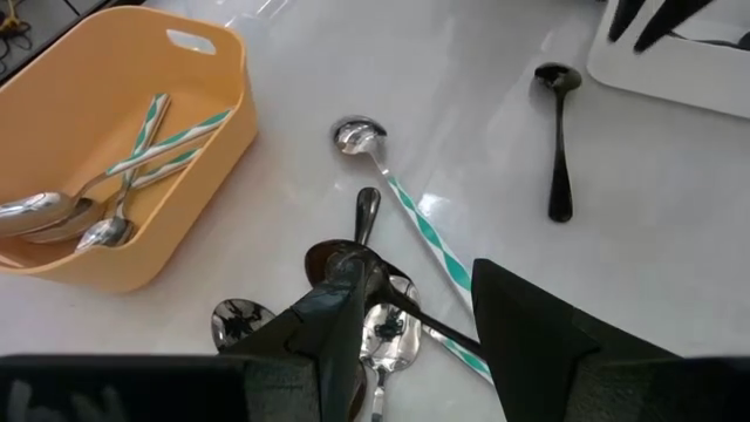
Nudge the shiny spoon seen at (x=32, y=212) a little rightward in the picture: are the teal-and-white patterned handle seen at (x=464, y=355) and the shiny spoon seen at (x=32, y=212) then further apart or closer together? closer together
Which way, right or left, would the black spoon seen at (x=558, y=76) travel in the picture if someone kicked it straight away from the teal-and-white striped handle seen at (x=178, y=140)? right
If the image were spun half a turn in its own plane, would the black spoon seen at (x=558, y=76) lie to the left or right of the shiny spoon seen at (x=32, y=212)? left
If you covered the half of the photo that does show the teal-and-white striped handle seen at (x=178, y=140), which half would stay visible, left or right? right
If each object's y is its pixel distance from the top edge of the image, which is nearer zero, the teal-and-white striped handle seen at (x=178, y=140) or the black spoon seen at (x=558, y=76)? the black spoon
Printing this photo line by line beginning at the top, would the teal-and-white striped handle seen at (x=178, y=140) start printing earlier than the shiny spoon seen at (x=32, y=212)? yes
